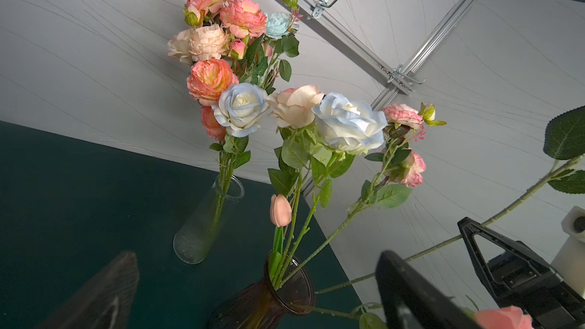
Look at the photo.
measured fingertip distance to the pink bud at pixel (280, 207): 28.7cm
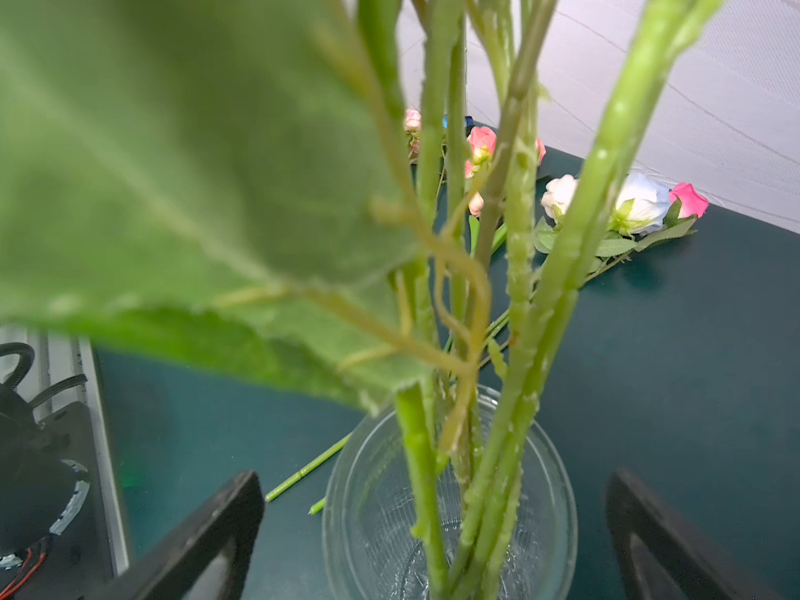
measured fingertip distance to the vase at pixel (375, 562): 21.2cm
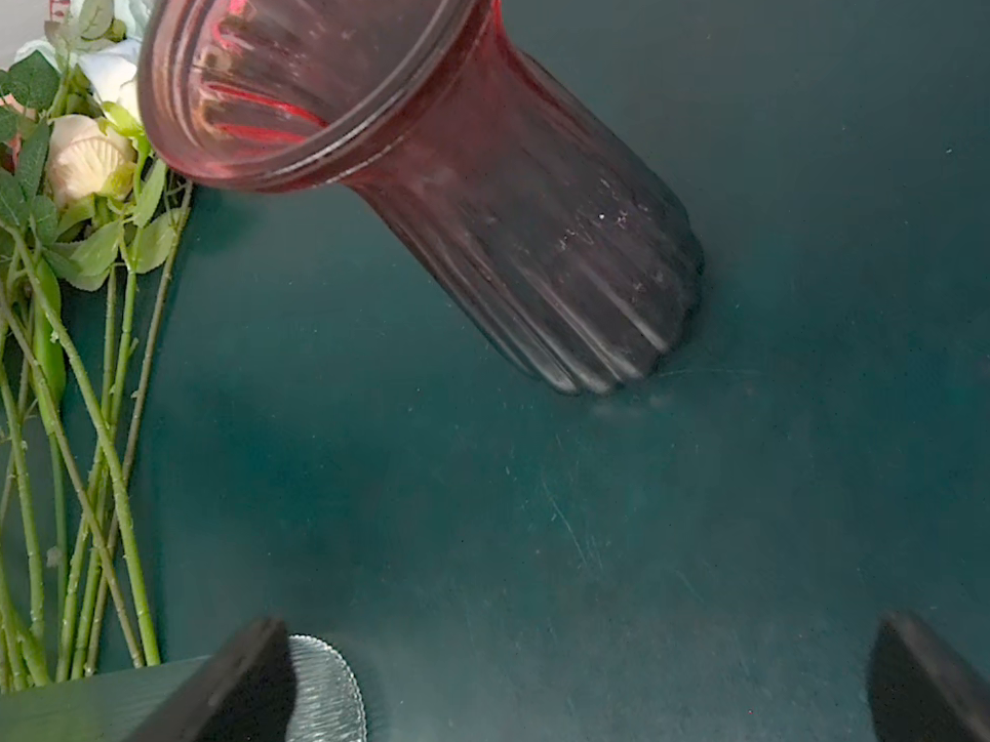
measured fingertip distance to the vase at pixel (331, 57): 16.8cm
